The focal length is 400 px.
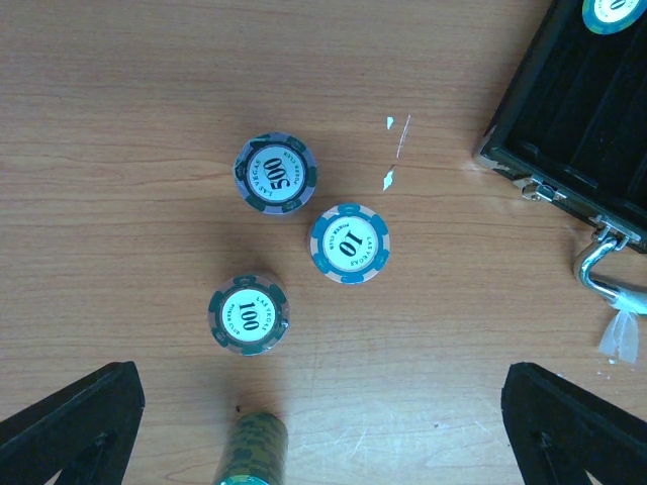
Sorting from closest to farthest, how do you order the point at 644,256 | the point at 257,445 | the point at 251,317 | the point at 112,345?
the point at 251,317 < the point at 257,445 < the point at 112,345 < the point at 644,256

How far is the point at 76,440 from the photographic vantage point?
7.2 cm

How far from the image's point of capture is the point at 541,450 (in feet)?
0.265

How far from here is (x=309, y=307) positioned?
263 millimetres

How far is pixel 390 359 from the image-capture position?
269mm

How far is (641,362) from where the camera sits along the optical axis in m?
0.283

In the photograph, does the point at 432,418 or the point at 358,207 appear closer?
the point at 358,207

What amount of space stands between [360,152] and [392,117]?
0.032m

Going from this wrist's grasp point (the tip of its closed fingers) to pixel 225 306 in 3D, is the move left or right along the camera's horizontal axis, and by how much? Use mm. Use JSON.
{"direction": "left", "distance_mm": 46}

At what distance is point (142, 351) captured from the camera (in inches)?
10.04

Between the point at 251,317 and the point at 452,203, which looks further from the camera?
the point at 452,203

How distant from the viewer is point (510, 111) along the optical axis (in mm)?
240

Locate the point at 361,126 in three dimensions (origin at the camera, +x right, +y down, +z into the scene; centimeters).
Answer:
(2.8, -7.8, 26.2)

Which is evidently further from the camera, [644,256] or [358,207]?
[644,256]

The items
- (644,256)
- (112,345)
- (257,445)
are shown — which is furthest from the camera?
(644,256)

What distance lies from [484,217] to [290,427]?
0.194 meters

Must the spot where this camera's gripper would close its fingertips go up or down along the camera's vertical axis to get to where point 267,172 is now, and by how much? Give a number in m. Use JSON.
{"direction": "up", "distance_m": 0.069}

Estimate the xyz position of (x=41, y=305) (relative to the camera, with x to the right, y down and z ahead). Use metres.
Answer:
(-0.177, 0.039, 0.249)

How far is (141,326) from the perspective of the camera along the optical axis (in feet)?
0.836

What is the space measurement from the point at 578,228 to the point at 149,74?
30.9 centimetres

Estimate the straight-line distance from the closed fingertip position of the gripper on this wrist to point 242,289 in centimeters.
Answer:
10.4

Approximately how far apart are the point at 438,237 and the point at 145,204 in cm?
19.4

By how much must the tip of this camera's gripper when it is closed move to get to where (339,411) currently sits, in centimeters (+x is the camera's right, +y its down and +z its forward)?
(1.3, 7.9, 17.1)

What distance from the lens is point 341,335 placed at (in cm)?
26.5

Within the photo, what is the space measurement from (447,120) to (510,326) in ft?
0.489

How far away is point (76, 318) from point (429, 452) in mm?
252

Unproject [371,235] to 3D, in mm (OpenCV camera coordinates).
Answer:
(26, -4, 196)
